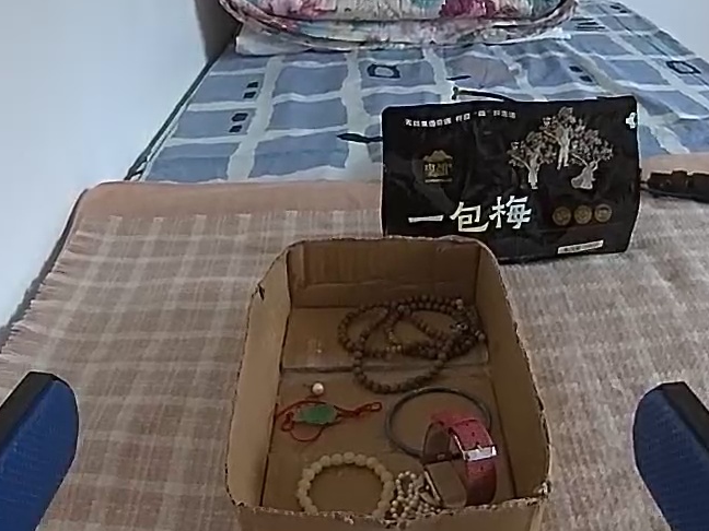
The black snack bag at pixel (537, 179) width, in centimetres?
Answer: 14.5 centimetres
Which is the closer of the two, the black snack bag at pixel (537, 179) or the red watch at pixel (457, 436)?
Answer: the red watch
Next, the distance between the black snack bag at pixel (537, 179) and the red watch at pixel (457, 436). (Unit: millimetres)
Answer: 300 millimetres
